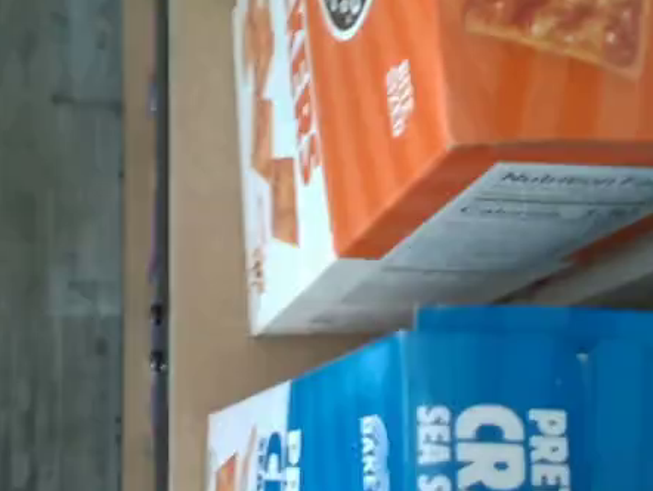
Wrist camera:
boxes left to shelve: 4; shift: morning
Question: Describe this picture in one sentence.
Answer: A blurry close-up shows an orange box and a blue box of packaged snacks on a tan surface, with a grey wood-look floor visible on the left.

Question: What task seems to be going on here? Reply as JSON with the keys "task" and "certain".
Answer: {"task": "handling or arranging snack boxes", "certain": false}

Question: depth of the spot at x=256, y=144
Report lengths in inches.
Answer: 12.6 in

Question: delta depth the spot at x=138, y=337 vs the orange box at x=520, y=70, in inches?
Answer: 32.5 in

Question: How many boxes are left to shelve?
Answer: 4 boxes

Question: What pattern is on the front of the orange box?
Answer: Lighter and darker orange stripes

